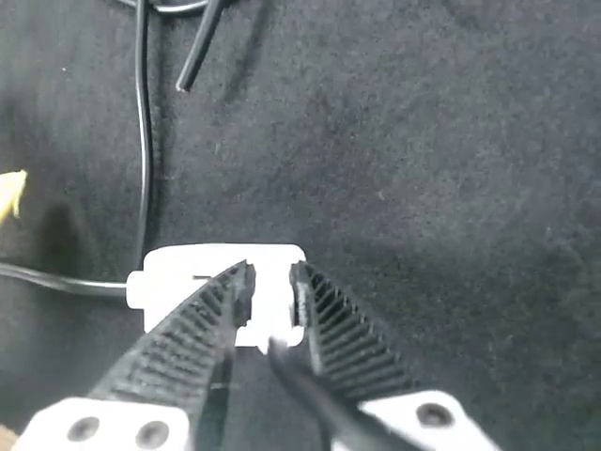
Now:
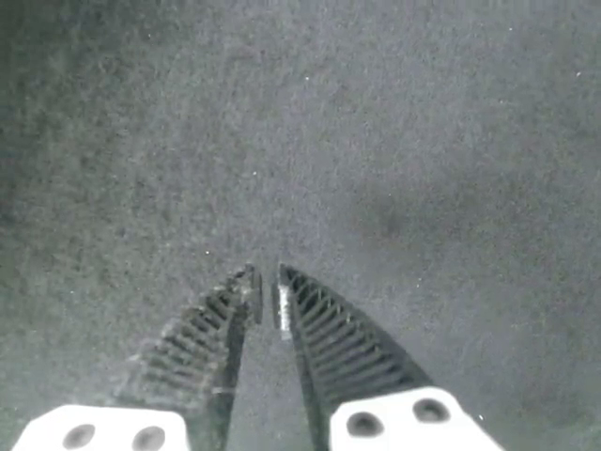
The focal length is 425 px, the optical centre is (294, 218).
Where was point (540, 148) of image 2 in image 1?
out of view
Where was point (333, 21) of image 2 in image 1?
out of view
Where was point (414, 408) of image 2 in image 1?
on the gripper
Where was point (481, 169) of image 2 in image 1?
out of view
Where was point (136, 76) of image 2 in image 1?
out of view
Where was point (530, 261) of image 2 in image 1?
out of view
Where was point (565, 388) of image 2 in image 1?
out of view
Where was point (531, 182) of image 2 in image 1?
out of view
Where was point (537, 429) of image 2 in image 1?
out of view
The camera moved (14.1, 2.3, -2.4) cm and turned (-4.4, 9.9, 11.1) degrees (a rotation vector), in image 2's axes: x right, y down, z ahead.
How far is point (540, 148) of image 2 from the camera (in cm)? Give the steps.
Same point in image 1: out of view, so can't triangulate
Estimated depth ≈ 17.7 cm
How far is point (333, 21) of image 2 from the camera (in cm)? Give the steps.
Same point in image 1: out of view, so can't triangulate
Estimated depth ≈ 16.3 cm
